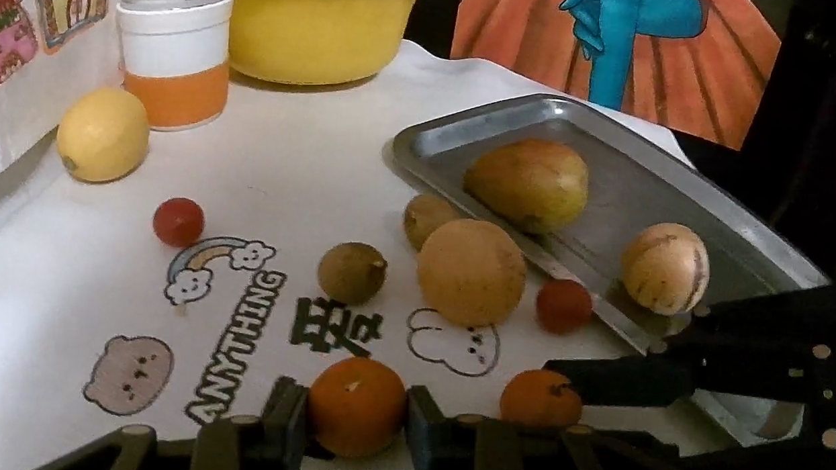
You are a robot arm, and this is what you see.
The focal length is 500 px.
Does the metal tray at (x=640, y=186) appear somewhere other than left of the photo's centre?

yes

From the camera's view, which of the two is not the rightmost: the cup or the kiwi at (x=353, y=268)?

the cup

In this photo, which way should my eyes move to go from the cup to the tan round fruit at (x=473, y=271), right or left?

right

Which way should I slide the picture under the crop box to centre the metal tray at (x=640, y=186), left or right?

left

If this photo were turned upside down, which would then appear higher in it: the cup or the kiwi?

the kiwi

If you resized a life-size image of the cup to match the actual dimensions of the kiwi, would you be enlarging it?

no

